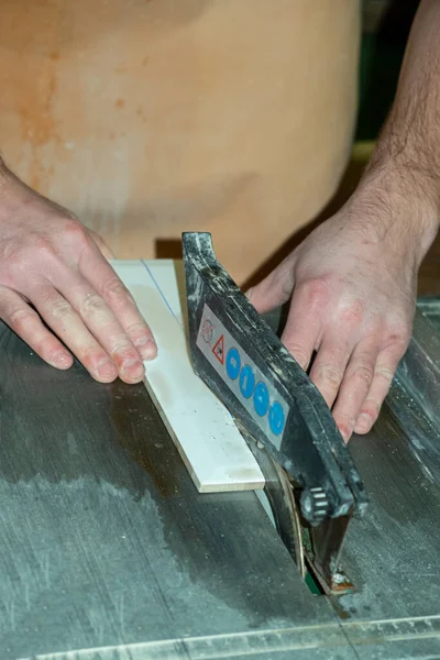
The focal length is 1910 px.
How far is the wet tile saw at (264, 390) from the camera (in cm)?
110.5
